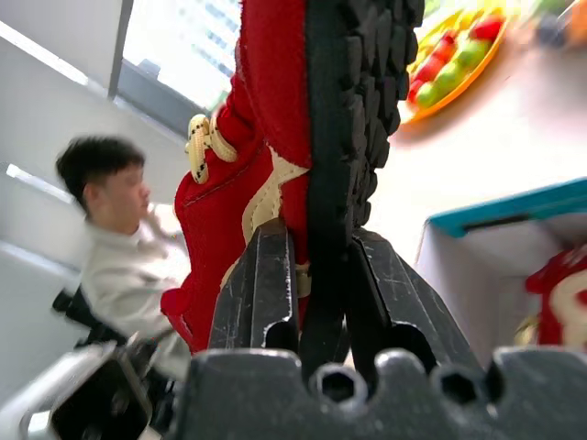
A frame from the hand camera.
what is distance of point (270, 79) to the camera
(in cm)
7.6
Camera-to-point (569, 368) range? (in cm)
5.0
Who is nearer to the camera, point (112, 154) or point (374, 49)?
point (374, 49)
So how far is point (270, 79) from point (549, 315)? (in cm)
21.5
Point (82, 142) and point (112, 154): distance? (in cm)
7.8
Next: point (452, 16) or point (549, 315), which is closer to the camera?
point (549, 315)
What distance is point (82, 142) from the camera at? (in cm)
85.8
